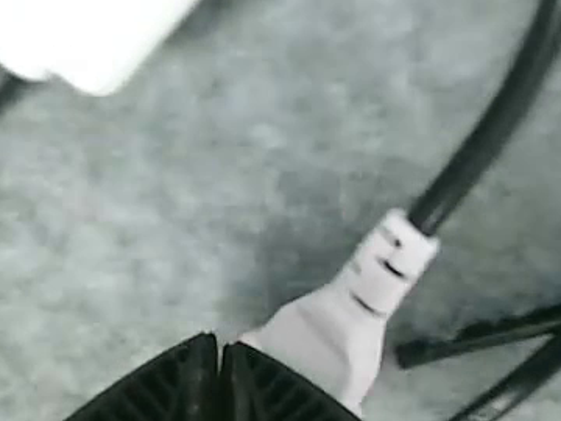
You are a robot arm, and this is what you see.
which of the point at (455, 373) and the point at (83, 147) does the camera see from farther away Answer: point at (455, 373)
What's the depth to the point at (401, 184) (cm)? Number only. Answer: 11.8
Along the viewing direction, how far away is the point at (454, 114) (cm)? Number only. Answer: 11.2
Distance from the point at (410, 137) to the point at (454, 114) (cm)? Number only. Answer: 0.7
How much distance separates the camera from the point at (410, 137) (cm)? Number only. Answer: 11.4
Find out if the point at (368, 318) is farther than 30 cm from the camera
Reply YES or NO. Answer: NO.
The point at (455, 373) from the point at (83, 147), distance (cm)? Number only. Answer: 8.2
I'd like to know the distance between the point at (368, 318) and the point at (401, 184). Use cm. Number only. Answer: 2.5
